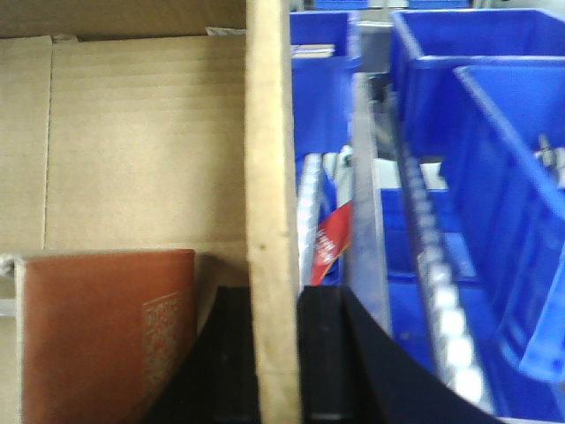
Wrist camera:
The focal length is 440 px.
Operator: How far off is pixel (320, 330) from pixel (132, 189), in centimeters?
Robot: 20.4 centimetres
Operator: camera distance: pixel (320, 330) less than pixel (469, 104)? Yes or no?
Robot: Yes
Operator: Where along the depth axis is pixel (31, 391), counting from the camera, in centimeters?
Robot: 10.5 centimetres
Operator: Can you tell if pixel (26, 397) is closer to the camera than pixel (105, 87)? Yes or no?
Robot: Yes
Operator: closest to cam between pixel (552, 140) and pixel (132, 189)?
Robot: Pixel (132, 189)
